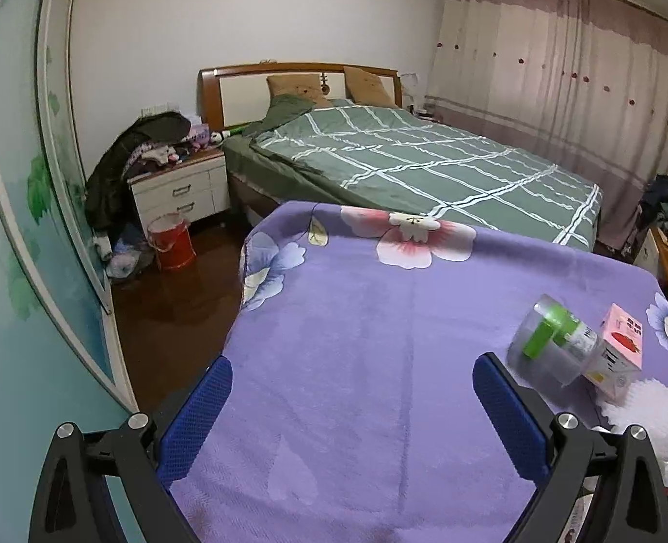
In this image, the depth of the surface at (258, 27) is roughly 1.5 meters.
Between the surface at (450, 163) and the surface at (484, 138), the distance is 1.1 meters.
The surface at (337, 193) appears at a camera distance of 1.0 meters.
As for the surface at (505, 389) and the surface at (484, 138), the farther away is the surface at (484, 138).
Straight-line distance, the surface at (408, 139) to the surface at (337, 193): 1.0 meters.
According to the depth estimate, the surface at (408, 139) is 1.7 meters from the camera.
